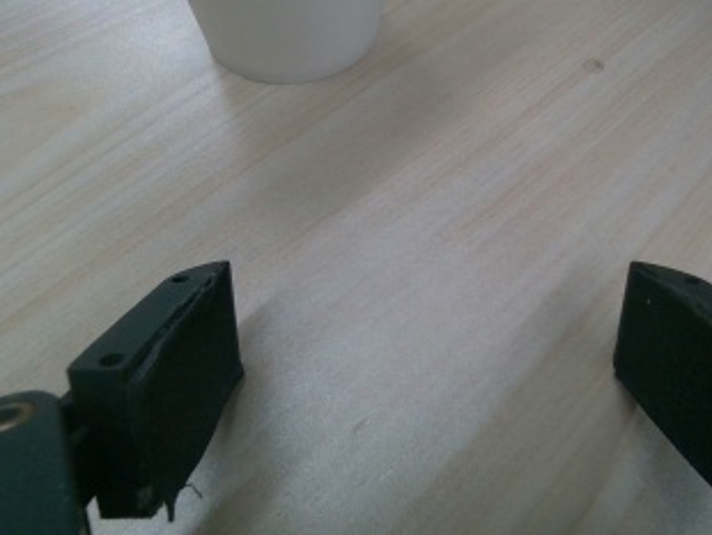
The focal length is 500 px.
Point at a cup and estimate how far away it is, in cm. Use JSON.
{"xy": [285, 24], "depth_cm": 12.6}
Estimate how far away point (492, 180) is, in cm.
13.0
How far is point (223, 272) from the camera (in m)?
0.087
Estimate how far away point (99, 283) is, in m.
0.117
